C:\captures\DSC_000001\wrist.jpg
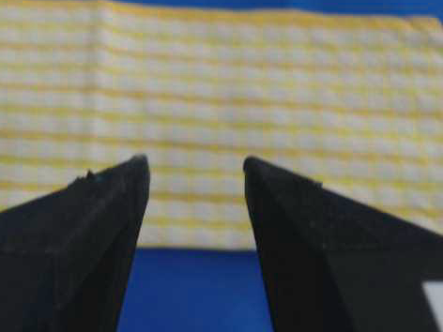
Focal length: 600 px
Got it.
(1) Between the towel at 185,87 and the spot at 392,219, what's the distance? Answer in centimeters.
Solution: The towel at 185,87 and the spot at 392,219 are 22 cm apart.
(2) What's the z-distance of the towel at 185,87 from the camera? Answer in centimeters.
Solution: Seen from the camera, the towel at 185,87 lies at a depth of 32 cm.
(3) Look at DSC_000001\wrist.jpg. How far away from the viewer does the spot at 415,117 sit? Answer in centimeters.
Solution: The spot at 415,117 appears at a camera distance of 32 cm.
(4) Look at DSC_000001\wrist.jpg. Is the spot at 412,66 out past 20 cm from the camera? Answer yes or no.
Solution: yes
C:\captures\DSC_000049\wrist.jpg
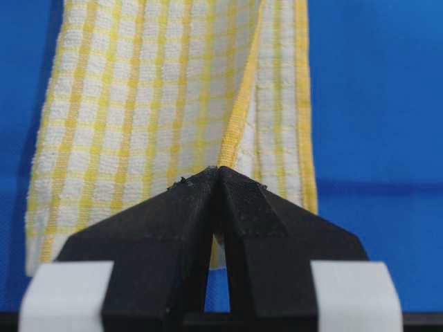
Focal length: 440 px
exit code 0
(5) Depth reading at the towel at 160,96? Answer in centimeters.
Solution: The depth of the towel at 160,96 is 22 cm.
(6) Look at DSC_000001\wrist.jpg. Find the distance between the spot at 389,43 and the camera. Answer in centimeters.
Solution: The distance from the camera to the spot at 389,43 comes out to 33 cm.
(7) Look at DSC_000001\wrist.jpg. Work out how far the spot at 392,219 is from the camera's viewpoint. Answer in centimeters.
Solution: The distance from the camera to the spot at 392,219 comes out to 11 cm.
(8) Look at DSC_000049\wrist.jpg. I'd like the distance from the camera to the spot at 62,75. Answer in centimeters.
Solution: From the lens, the spot at 62,75 is about 20 cm away.
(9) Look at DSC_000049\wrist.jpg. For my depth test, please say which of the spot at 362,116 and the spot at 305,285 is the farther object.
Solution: Between the spot at 362,116 and the spot at 305,285, the object deeper in the scene is the spot at 362,116.
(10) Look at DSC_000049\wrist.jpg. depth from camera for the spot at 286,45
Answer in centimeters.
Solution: The estimated depth of the spot at 286,45 from the camera is 24 cm.
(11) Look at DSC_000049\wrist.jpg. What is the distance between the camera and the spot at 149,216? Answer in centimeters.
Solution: Looking through the camera, the spot at 149,216 is about 11 cm away.
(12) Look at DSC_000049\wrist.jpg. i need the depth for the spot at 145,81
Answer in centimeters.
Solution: The z-distance from the camera to the spot at 145,81 is 22 cm.
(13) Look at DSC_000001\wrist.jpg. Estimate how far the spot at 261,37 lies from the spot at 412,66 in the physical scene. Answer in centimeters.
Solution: As the crow flies, the spot at 412,66 to the spot at 261,37 is 8 cm.
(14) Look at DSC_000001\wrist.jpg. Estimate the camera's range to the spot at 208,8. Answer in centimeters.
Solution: Relative to the camera, the spot at 208,8 sits at a depth of 34 cm.
